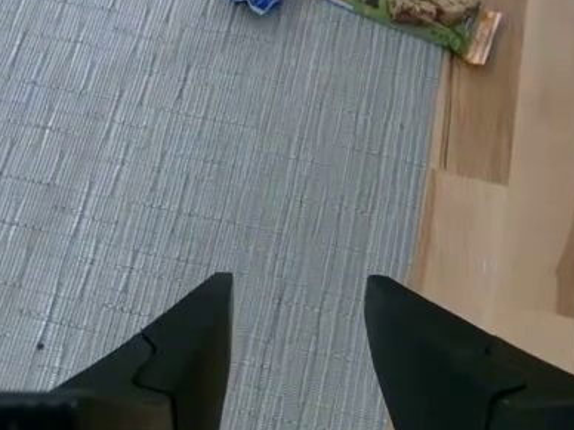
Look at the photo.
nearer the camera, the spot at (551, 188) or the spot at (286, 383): the spot at (286, 383)
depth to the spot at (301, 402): 231 millimetres
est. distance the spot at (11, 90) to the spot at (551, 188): 305 millimetres
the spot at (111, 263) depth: 240 millimetres
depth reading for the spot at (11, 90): 259 millimetres
